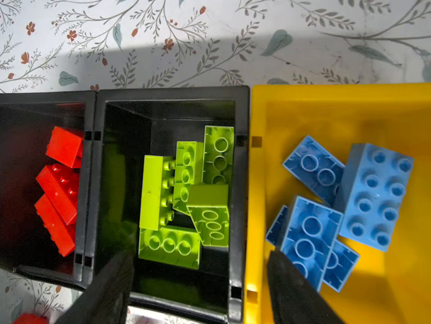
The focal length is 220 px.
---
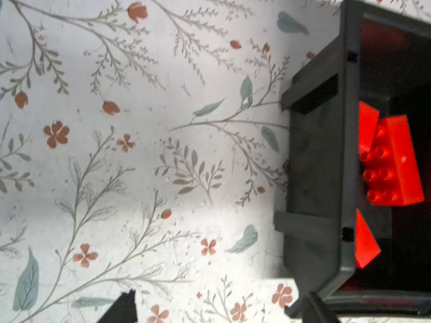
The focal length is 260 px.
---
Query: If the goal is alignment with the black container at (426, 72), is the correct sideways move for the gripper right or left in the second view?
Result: right
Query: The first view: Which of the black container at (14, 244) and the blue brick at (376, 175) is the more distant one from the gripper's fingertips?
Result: the black container
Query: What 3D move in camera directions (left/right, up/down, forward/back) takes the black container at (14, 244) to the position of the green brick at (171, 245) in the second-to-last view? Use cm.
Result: 15.6 cm to the right, then 0.2 cm down, then 0.3 cm forward
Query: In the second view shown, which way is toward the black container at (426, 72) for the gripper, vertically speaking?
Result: up
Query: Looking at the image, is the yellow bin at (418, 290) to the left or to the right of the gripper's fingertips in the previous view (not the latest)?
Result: right
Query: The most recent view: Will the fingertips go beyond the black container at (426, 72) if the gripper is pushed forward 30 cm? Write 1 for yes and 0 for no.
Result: 1
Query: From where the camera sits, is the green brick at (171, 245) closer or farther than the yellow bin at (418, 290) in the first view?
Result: farther
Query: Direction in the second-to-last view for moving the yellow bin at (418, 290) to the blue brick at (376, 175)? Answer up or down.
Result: up
